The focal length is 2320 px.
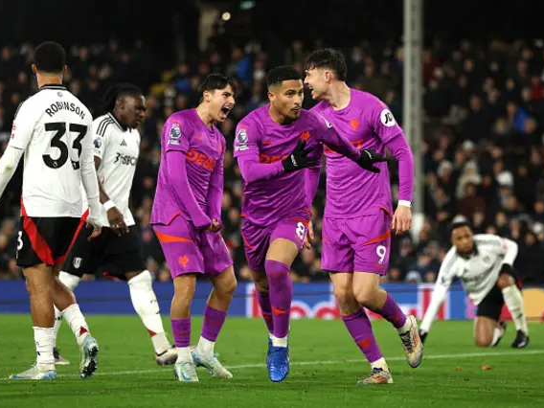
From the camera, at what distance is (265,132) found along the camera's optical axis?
1825cm

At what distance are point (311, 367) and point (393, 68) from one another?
29185 millimetres

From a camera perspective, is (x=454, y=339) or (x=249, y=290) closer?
(x=454, y=339)

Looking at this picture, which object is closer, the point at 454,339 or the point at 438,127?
the point at 454,339

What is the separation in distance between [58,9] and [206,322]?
4354 centimetres

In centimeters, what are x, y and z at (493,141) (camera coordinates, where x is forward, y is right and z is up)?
(4658, 446, 126)

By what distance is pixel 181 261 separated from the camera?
60.2 feet

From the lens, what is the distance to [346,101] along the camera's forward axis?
61.8 feet

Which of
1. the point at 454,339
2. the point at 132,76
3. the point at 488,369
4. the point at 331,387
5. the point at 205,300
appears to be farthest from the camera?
the point at 132,76

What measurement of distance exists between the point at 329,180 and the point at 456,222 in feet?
40.3

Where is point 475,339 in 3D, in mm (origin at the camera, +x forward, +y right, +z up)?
(29211, 2566, -1709)

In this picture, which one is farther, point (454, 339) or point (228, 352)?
point (454, 339)

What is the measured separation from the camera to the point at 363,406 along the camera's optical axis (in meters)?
14.9

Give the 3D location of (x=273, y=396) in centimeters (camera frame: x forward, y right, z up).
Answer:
(1589, 1, -132)

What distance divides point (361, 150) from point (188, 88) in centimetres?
3669

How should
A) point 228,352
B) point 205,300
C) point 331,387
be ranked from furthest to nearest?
point 205,300
point 228,352
point 331,387

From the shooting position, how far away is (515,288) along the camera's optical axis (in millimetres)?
30647

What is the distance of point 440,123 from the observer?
4924 cm

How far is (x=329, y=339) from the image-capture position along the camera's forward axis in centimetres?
3058

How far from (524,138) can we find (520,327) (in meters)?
17.6

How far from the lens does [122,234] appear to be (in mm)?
22129

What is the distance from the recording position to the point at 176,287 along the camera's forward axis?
60.5ft

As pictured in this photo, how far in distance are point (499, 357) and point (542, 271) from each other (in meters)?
15.6
